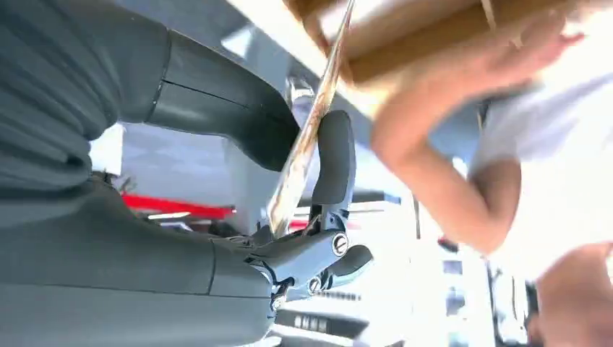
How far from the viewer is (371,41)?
0.208 metres

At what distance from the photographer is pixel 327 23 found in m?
0.204

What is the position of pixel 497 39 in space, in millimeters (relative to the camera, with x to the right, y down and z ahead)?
(105, -75, 171)

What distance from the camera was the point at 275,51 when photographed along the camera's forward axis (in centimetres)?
147.0

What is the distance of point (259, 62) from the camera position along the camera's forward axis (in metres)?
1.407

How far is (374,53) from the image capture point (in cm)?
21.0

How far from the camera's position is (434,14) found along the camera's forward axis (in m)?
0.186

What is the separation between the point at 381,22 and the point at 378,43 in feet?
0.048

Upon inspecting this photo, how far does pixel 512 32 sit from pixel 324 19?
4.23 inches

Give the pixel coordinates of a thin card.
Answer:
(306,141)

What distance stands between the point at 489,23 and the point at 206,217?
127.8cm

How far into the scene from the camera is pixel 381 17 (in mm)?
192

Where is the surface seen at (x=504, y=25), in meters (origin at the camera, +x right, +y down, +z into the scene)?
(0.106, -0.081, 0.166)

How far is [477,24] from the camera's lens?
174 millimetres
